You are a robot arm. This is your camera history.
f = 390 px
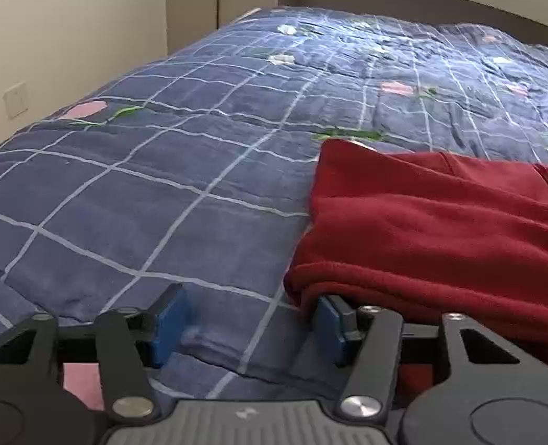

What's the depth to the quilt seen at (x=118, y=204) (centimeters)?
21.1 centimeters or so.
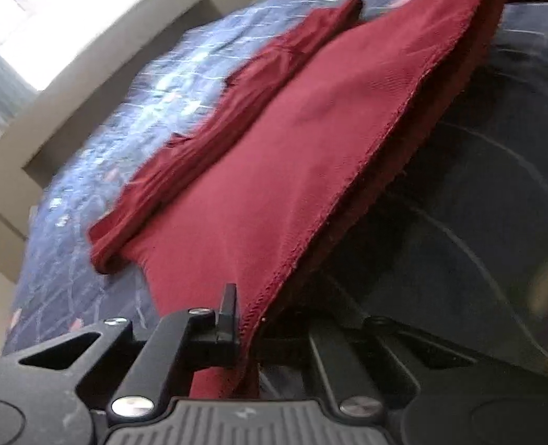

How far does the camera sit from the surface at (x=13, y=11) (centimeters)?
182.0 centimeters.
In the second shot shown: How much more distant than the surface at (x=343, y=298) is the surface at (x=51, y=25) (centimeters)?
It's 174.0 centimeters farther away.
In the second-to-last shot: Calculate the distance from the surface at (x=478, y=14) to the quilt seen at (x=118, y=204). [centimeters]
About 178.3 centimeters, straight-line.
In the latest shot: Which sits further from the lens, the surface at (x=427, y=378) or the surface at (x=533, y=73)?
The surface at (x=533, y=73) lies farther out.
